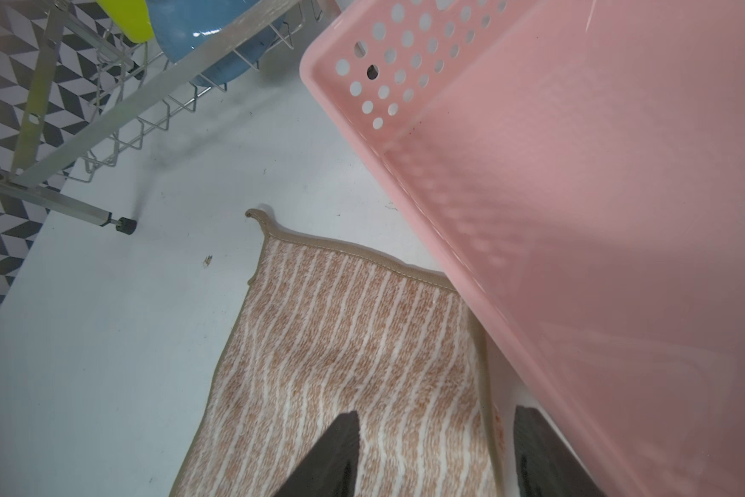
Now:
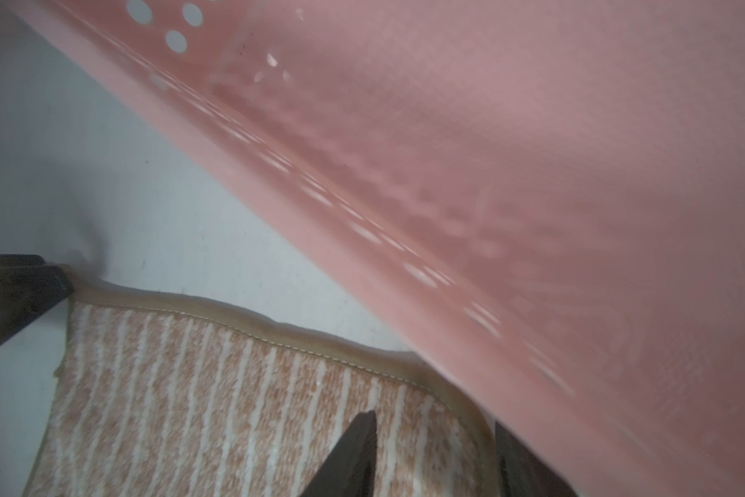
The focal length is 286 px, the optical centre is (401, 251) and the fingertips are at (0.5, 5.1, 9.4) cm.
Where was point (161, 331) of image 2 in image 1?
[325, 261]
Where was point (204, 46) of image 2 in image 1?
[390, 127]
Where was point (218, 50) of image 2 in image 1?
[397, 129]
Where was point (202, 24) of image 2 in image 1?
[395, 114]
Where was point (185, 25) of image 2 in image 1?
[386, 115]
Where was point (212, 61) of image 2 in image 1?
[391, 135]
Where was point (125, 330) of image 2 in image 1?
[301, 258]
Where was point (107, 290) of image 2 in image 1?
[290, 233]
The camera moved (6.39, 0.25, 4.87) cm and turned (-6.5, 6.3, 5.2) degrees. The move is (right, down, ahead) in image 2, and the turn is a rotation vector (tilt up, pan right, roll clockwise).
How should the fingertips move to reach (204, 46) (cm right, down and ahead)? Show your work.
In image 1: (390, 127)
Lens distortion: small
Corrected for the turn = (390, 127) rotated by (6.5, -6.3, -5.2) degrees = (343, 87)
Parallax in x = 343 - 204 = 139 px
Pixels from centre = 343 - 401 = -58 px
Depth = (focal length × move right - pixels from centre × move ahead) / parallax = (286 × 6.39 - (-58) × 4.87) / 139 = (1827.54 - (-282.46)) / 139 = 2110 / 139 = 15.2 cm
Right of the camera ≈ -10.5 cm
Down from the camera ≈ -10.2 cm
Offset = (right, down, depth) - fingertips = (-10.5, -10.2, 15.2) - (0.5, 5.1, 9.4) = (-11.0, -15.3, 5.8) cm
If I closed now, would that point be between the fingertips? no
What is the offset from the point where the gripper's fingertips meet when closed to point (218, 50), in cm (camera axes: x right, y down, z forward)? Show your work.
In image 1: (397, 129)
Lens distortion: small
Corrected for the turn = (397, 129) rotated by (6.5, -6.3, -5.2) degrees = (351, 89)
Parallax in x = 351 - 218 = 133 px
Pixels from centre = 351 - 401 = -50 px
Depth = (focal length × move right - pixels from centre × move ahead) / parallax = (286 × 6.39 - (-50) × 4.87) / 133 = (1827.54 - (-243.5)) / 133 = 2071.04 / 133 = 15.6 cm
Right of the camera ≈ -10.0 cm
Down from the camera ≈ -10.3 cm
Offset = (right, down, depth) - fingertips = (-10.0, -10.3, 15.6) - (0.5, 5.1, 9.4) = (-10.5, -15.4, 6.2) cm
If I closed now, would that point be between the fingertips? no
